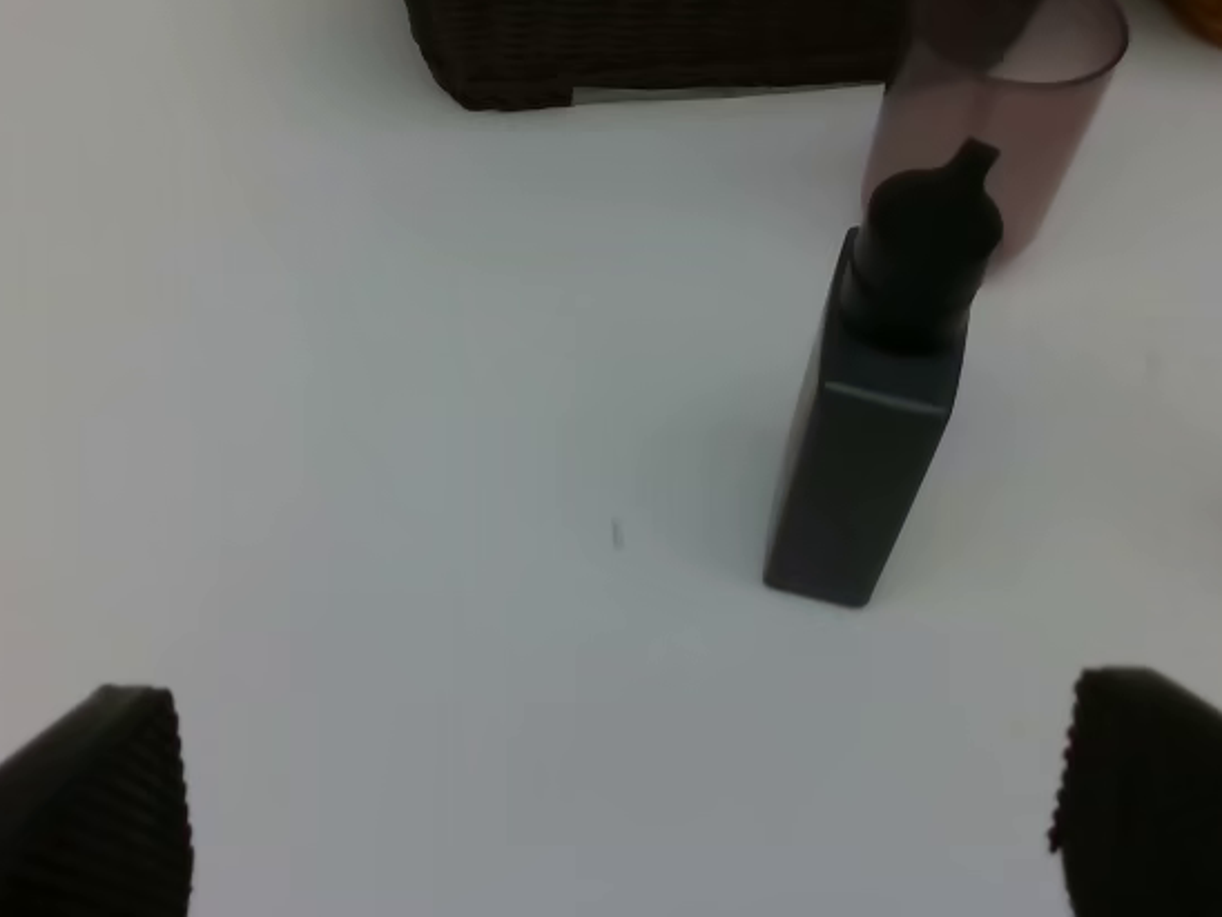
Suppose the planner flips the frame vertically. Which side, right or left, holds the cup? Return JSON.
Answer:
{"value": "right"}
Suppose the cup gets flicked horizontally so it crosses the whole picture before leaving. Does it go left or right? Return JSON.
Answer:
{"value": "left"}
